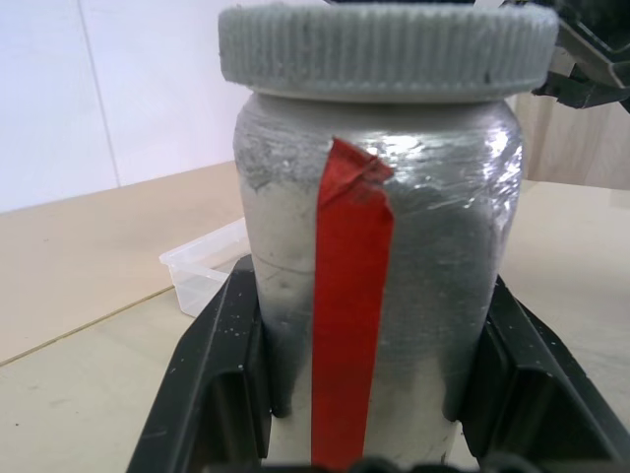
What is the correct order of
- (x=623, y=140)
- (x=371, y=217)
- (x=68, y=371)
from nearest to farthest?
(x=371, y=217) → (x=68, y=371) → (x=623, y=140)

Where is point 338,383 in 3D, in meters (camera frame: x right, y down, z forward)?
(0.004, 0.024, 0.063)

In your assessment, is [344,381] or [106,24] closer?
[344,381]

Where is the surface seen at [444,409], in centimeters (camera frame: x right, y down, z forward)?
(2.3, 3.1, 7.0)

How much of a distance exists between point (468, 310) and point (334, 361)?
0.074ft

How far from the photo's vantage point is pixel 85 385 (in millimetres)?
208

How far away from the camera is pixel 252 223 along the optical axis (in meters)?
0.063

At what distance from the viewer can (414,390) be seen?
0.212 ft

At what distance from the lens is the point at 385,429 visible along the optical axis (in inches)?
2.66

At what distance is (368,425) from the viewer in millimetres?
67

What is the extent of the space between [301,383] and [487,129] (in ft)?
0.165

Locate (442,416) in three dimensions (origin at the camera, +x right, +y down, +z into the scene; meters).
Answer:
(0.023, 0.033, 0.070)

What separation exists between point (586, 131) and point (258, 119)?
102.1 cm

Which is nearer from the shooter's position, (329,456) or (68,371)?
(329,456)

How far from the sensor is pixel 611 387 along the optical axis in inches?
7.74

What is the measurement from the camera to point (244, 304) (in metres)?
0.070

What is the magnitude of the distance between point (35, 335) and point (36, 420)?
0.083 metres

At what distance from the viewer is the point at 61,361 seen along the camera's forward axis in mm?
227

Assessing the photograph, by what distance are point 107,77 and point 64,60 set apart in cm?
5.9

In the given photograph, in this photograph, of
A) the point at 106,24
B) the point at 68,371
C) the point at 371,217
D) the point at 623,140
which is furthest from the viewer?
the point at 623,140

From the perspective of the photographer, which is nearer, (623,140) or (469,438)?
(469,438)

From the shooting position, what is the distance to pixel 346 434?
68 millimetres
